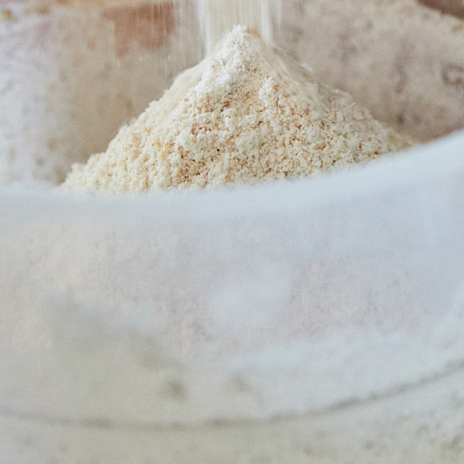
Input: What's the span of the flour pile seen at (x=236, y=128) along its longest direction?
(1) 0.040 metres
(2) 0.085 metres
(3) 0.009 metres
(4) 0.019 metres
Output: (2) 0.085 metres
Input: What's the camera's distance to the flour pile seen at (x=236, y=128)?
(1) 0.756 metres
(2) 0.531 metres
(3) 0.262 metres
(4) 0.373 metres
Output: (4) 0.373 metres
